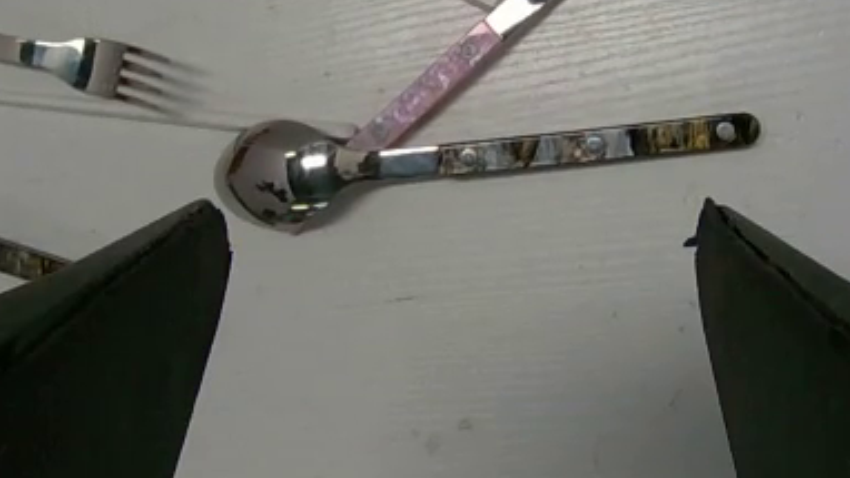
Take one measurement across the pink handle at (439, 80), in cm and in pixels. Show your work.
Actual size ≈ 6.8 cm
Edges: (364, 149), (494, 31)
Size in pixels = sqrt((494 - 364)^2 + (149 - 31)^2) = 176 px
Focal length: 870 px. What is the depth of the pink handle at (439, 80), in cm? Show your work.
Distance from the camera = focal length * actual size / size in pixels = 870 * 6.8 / 176 = 33.6 cm
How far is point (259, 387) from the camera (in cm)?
34.7
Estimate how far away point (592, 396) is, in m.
0.318
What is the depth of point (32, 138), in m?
0.374
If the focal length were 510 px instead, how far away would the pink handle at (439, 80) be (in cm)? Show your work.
Distance from the camera = focal length * actual size / size in pixels = 510 * 6.8 / 176 = 19.7 cm
